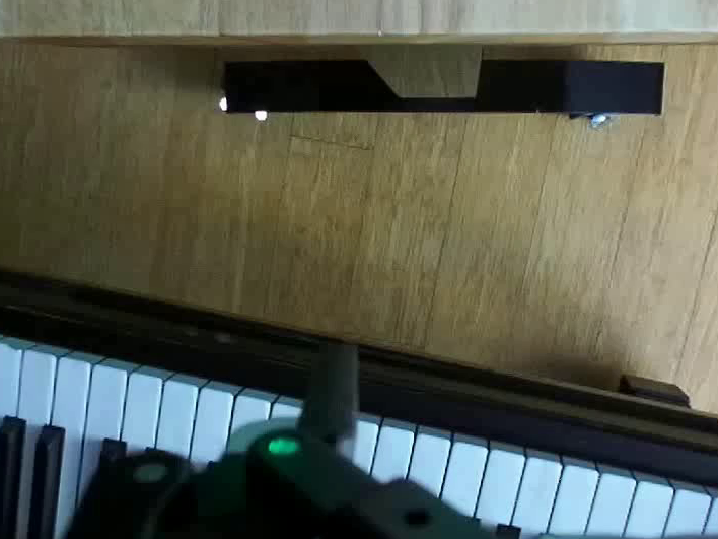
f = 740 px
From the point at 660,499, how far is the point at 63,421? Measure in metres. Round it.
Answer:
It's about 0.4m.
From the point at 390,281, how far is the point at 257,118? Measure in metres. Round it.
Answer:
It's about 0.4m.
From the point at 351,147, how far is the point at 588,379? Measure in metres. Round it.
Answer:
It's about 0.6m.
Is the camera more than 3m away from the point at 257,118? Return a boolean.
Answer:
False
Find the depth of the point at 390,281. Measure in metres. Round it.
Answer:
Depth: 1.3m.
